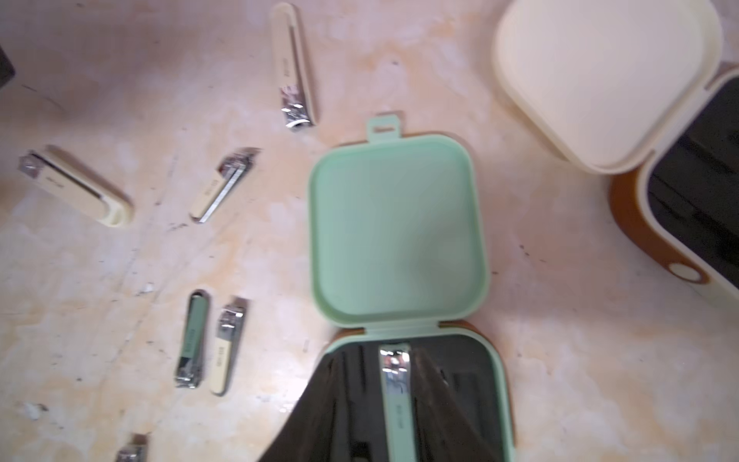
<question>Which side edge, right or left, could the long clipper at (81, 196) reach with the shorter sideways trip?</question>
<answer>left</answer>
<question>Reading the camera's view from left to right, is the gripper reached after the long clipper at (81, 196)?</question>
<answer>yes</answer>
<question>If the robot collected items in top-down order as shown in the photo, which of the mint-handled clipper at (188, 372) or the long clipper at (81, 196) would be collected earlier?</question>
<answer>the long clipper</answer>
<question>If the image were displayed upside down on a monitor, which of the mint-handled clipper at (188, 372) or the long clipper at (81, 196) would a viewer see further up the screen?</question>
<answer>the mint-handled clipper</answer>
